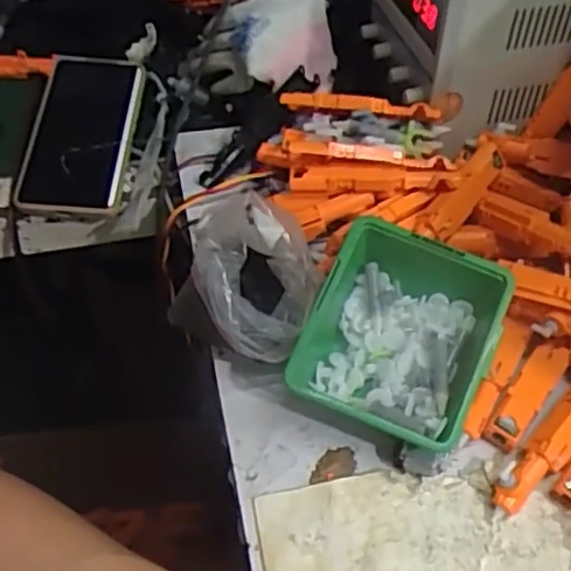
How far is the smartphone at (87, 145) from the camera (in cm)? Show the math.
Opposite edges: (96, 59), (63, 213)
Real size parallel to the image plane ≈ 13.1 cm
Apparent size = sqrt((96 - 63)^2 + (213 - 59)^2) = 157 px
Focal length ≈ 720 px
Depth = focal length * real size / apparent size = 720 * 13.1 / 157 = 60.1 cm
